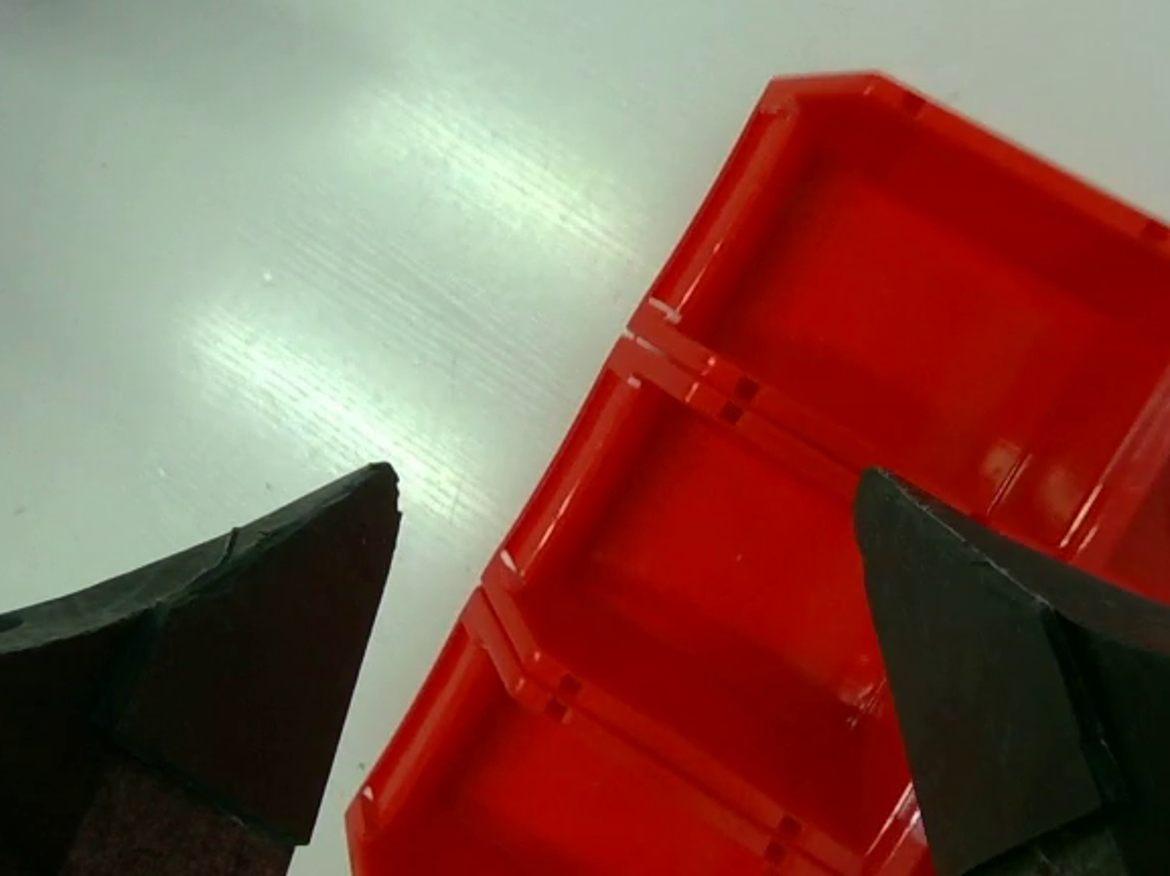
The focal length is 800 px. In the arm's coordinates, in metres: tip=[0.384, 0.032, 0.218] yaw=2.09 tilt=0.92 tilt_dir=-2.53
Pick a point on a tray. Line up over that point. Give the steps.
Tray: pixel (655, 319)
Going straight down, the gripper lands at: (702, 447)
Error right in the picture ~ -0.015 m
Error up in the picture ~ 0.051 m
Picture right, in the arm's axes = (cos(yaw), sin(yaw)) = (cos(2.09), sin(2.09)) = (-0.496, 0.868)
Picture up, in the arm's axes = (-sin(yaw), cos(yaw)) = (-0.868, -0.496)
Move = error right * picture right + error up * picture up = -0.015 * (-0.496, 0.868) + 0.051 * (-0.868, -0.496) = (-0.037, -0.038) m
New position = tip + move = (0.384, 0.032) + (-0.037, -0.038) = (0.347, -0.006) m
Length of the move = sqrt((-0.037)**2 + (-0.038)**2) = 0.053 m
Already lined up (within 0.02 m)? 0.053 >= 0.02, so no
